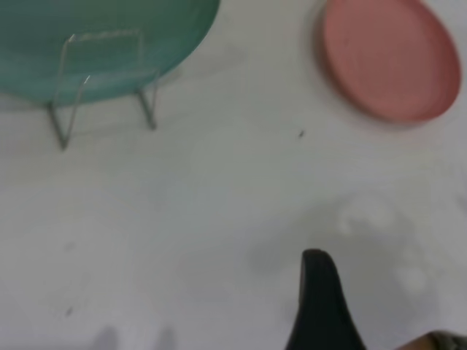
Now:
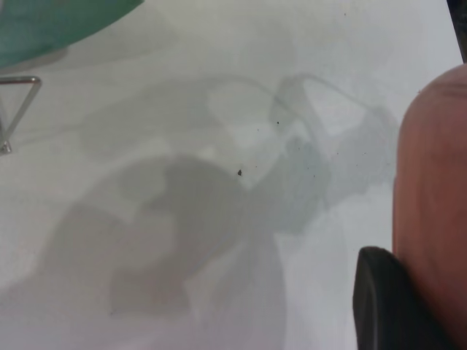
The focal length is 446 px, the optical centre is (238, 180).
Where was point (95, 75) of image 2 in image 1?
[201, 90]
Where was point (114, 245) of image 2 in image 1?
[219, 184]
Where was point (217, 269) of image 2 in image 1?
[291, 201]
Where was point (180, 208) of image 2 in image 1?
[260, 163]
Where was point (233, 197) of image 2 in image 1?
[299, 156]
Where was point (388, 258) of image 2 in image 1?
on the gripper
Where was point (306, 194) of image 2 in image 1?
[363, 153]
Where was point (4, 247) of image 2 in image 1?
[160, 183]
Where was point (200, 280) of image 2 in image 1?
[278, 207]
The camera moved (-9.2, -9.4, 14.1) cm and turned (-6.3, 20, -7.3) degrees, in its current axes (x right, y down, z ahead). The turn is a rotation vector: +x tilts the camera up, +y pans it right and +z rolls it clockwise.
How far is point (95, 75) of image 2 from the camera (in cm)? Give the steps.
Same point in image 1: (201, 90)
Lens distortion: small
Corrected for the turn = (201, 90) rotated by (6.3, -20, 7.3) degrees = (46, 11)
Shift in y = 11 - 75 = -64 px
Pixels from centre = 11 - 180 = -169 px
Depth = (focal length × move down - pixels from centre × move ahead) / shift = (446 × (-9.4) - (-169) × 14.1) / (-64) = (-4192.4 - (-2382.9)) / (-64) = -1809.5 / (-64) = 28.3 cm
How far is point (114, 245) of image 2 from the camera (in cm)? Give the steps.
Same point in image 1: (219, 184)
Lens distortion: small
Corrected for the turn = (219, 184) rotated by (6.3, -20, 7.3) degrees = (56, 119)
Shift in y = 119 - 245 = -126 px
Pixels from centre = 119 - 180 = -61 px
Depth = (focal length × move down - pixels from centre × move ahead) / shift = (446 × (-9.4) - (-61) × 14.1) / (-126) = (-4192.4 - (-860.1)) / (-126) = -3332.3 / (-126) = 26.4 cm
